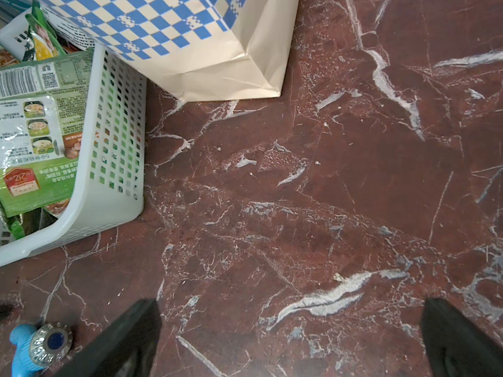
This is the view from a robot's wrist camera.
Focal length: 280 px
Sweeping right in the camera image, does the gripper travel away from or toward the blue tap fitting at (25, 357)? away from
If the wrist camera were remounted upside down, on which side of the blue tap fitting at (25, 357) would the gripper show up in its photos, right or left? left
